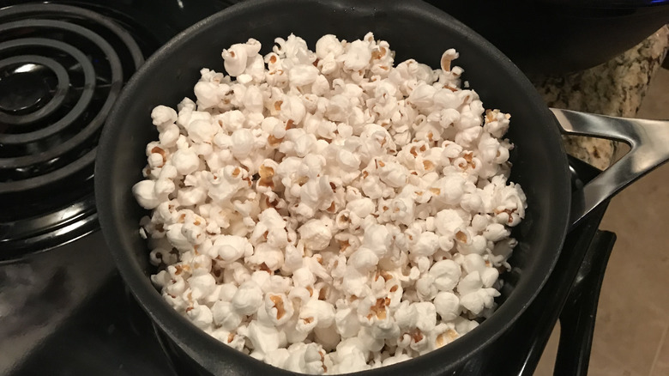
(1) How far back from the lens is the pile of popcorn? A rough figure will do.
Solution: 0.39 meters
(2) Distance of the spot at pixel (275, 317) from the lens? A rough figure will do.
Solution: 0.36 meters
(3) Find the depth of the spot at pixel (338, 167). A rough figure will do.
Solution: 0.41 meters
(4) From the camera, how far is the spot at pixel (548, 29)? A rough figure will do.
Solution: 0.43 meters
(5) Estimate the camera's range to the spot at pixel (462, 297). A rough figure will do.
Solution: 0.38 meters
